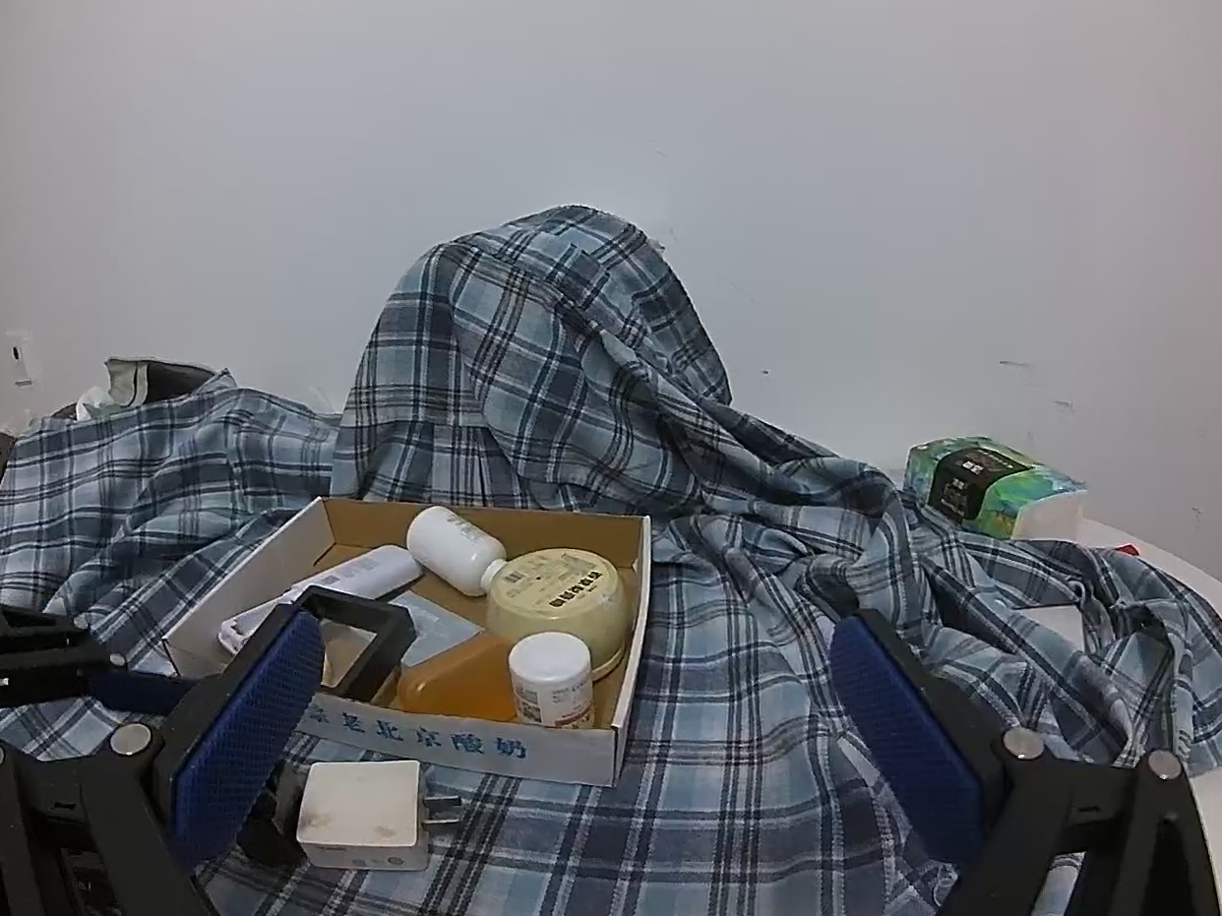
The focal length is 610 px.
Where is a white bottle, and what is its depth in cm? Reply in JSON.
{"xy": [440, 540], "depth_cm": 36.6}
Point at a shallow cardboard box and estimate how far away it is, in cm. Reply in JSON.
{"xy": [331, 531], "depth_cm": 42.5}
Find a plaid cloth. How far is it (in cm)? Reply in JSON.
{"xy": [730, 899], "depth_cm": 16.8}
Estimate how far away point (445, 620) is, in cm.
31.7
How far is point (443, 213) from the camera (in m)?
0.53
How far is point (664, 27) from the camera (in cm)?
43.4
